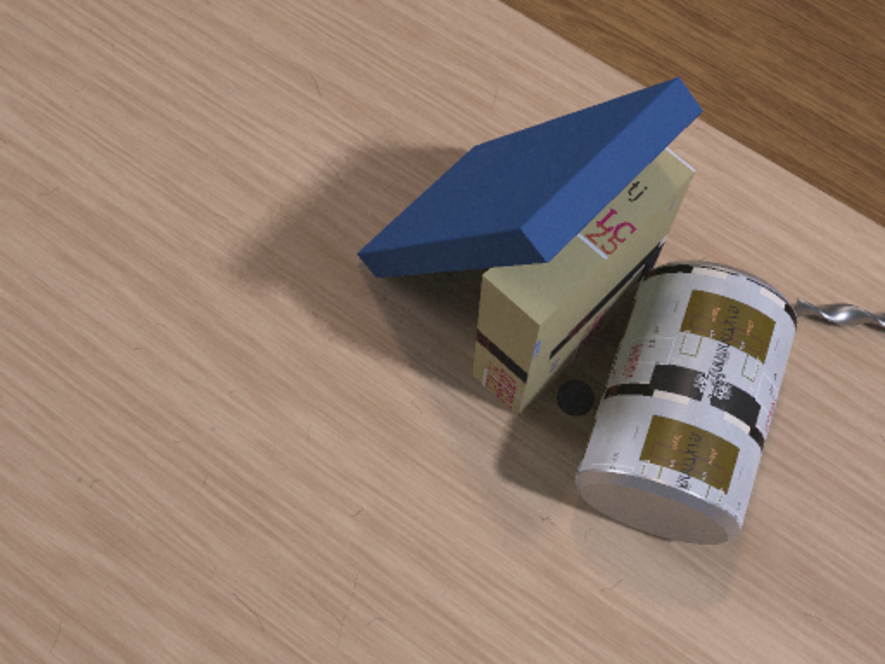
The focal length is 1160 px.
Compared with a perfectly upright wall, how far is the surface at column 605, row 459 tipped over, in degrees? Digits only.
40
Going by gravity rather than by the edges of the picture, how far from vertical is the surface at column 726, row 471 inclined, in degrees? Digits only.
56
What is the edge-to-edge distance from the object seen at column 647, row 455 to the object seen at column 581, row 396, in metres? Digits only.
0.015
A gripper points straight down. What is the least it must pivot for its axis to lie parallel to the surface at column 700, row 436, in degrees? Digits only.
81
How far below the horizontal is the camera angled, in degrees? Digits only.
69
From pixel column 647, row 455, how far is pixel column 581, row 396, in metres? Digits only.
0.086
